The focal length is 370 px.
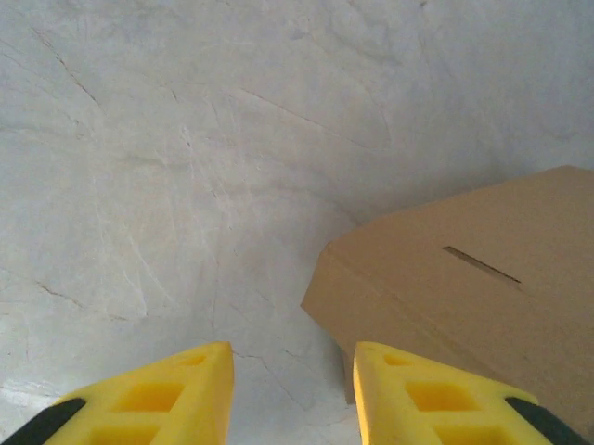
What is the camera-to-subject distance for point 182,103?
0.674 feet

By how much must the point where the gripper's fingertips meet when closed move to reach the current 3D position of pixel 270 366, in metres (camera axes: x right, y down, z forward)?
(-0.015, 0.063, 0.158)

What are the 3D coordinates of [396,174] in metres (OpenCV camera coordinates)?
(0.080, -0.038, 0.279)

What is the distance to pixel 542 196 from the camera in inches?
9.77

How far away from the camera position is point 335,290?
0.196 m

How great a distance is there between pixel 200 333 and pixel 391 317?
4.76 inches

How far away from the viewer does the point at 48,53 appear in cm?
17.6

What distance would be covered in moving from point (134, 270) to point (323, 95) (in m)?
0.162

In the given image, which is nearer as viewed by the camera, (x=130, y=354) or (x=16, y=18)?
(x=16, y=18)

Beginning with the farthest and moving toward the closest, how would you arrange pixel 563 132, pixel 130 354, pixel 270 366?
pixel 563 132 > pixel 270 366 > pixel 130 354

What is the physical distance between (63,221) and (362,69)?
21.0cm

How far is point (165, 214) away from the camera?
0.684ft

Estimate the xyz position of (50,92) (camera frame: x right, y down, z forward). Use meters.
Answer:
(-0.119, -0.065, 0.178)

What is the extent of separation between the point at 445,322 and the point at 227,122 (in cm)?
15.9

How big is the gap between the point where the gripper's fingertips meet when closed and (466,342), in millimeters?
82

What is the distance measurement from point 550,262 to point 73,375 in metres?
0.256

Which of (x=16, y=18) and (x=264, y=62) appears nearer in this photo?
(x=16, y=18)

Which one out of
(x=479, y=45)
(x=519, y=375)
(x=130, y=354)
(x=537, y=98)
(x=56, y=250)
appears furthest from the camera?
(x=537, y=98)

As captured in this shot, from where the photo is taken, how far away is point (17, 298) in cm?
18.2

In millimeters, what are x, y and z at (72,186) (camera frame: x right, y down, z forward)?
(-113, -19, 187)

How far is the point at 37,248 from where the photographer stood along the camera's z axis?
0.600ft

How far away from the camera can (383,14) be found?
0.844 feet

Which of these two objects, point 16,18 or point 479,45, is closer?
point 16,18

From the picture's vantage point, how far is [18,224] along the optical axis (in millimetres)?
178

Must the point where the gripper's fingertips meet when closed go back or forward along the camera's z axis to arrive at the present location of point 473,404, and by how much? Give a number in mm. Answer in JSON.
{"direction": "back", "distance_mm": 29}

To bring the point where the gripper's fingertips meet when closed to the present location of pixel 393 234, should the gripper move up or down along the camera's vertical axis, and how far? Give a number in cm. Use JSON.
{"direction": "up", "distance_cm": 2.9}

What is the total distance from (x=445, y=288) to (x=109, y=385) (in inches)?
5.64
